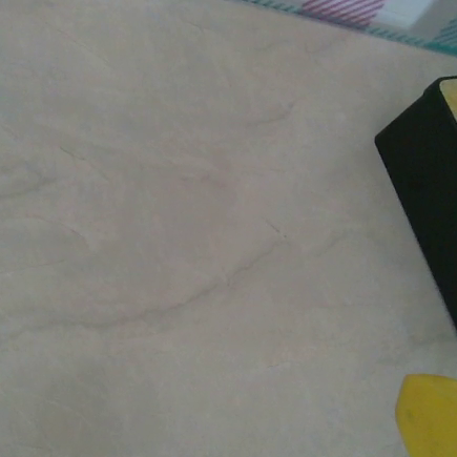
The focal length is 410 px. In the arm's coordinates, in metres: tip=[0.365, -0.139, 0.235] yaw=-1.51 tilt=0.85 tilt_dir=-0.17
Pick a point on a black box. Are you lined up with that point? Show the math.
Black box: at (456, 150)
Where the gripper would land, going straight down: (111, 400)
Error right in the image ≈ 0.261 m
Error up in the image ≈ 0.186 m
Image right, in the arm's axes = (cos(yaw), sin(yaw)) = (cos(-1.51), sin(-1.51)) = (0.061, -0.998)
Image up, in the arm's axes = (-sin(yaw), cos(yaw)) = (0.998, 0.061)
Move = error right · image right + error up · image up = 0.261 · (0.061, -0.998) + 0.186 · (0.998, 0.061) = (0.202, -0.249) m
Goal = tip + move = (0.365, -0.139) + (0.202, -0.249) = (0.567, -0.388) m
Length of the move = √(0.202² + (-0.249)²) = 0.321 m
Lined up (within 0.02 m)? 0.321 ≥ 0.02, so no
